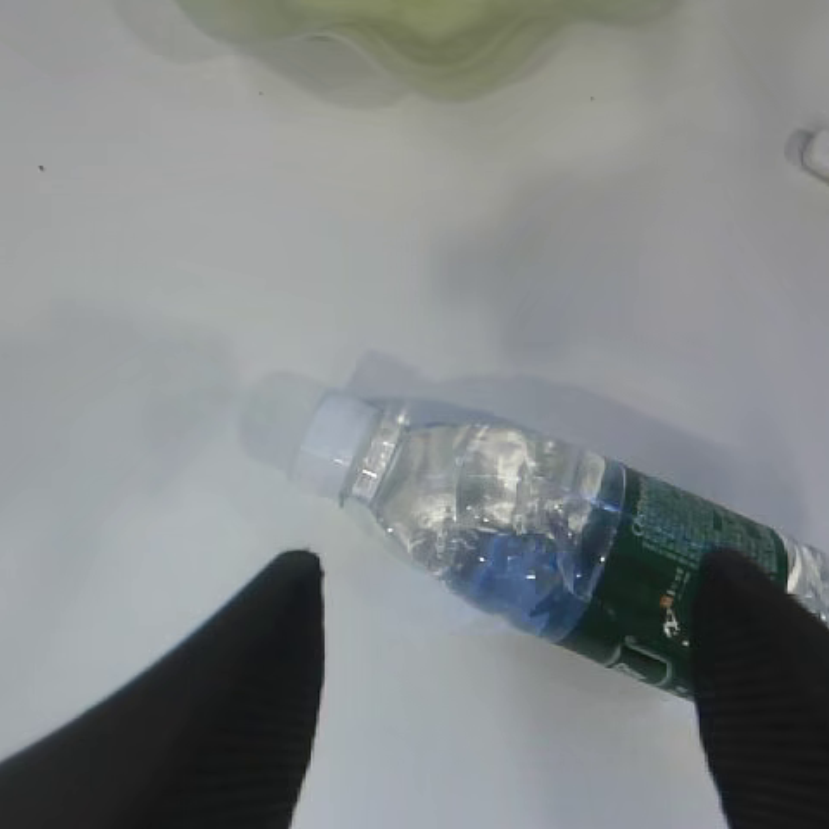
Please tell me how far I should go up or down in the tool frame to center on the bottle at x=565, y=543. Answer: 5.9 cm down
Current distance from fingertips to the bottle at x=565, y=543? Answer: 12.9 cm
